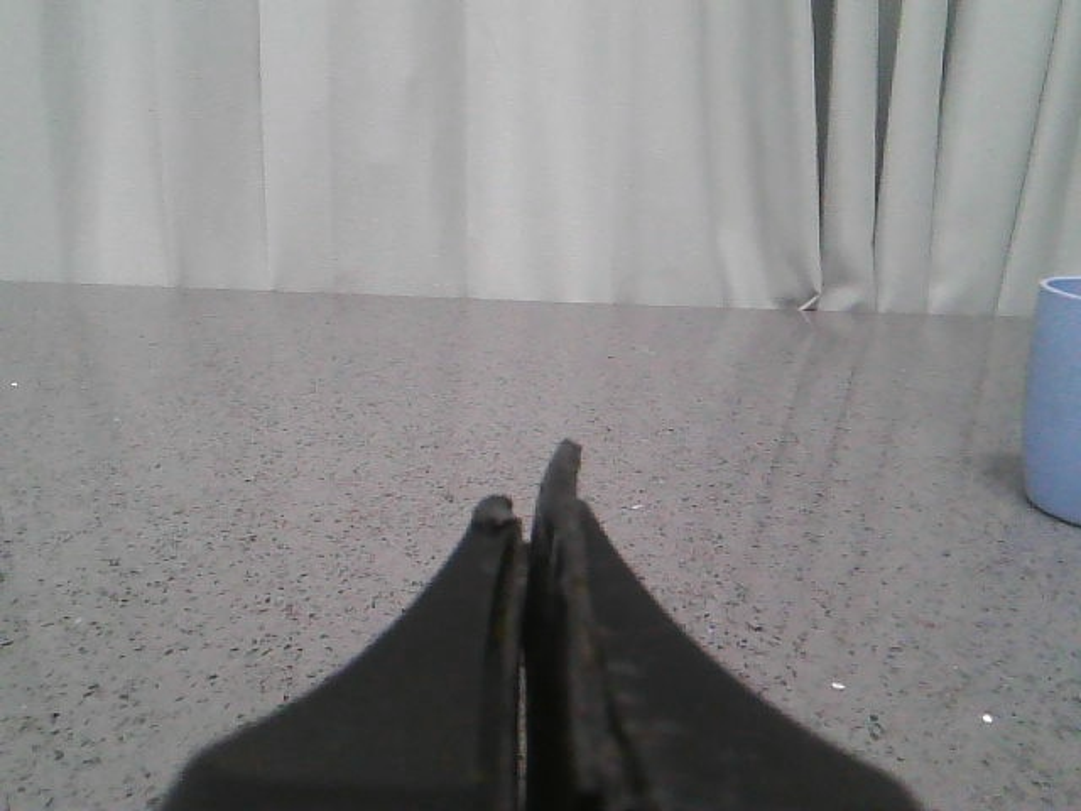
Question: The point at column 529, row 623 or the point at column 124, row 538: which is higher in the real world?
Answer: the point at column 529, row 623

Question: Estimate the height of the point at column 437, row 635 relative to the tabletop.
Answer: 4.9 inches

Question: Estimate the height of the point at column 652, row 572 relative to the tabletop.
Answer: 0.0 inches

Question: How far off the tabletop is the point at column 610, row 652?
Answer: 4.9 inches

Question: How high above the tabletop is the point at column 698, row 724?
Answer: 5.0 inches

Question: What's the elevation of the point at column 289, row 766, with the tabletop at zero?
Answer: 5.1 inches

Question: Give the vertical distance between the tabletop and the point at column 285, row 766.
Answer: 5.1 inches

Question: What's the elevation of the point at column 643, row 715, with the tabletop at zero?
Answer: 5.0 inches

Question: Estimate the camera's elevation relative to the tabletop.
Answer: 6.8 inches

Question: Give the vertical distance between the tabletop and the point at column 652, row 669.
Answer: 4.9 inches

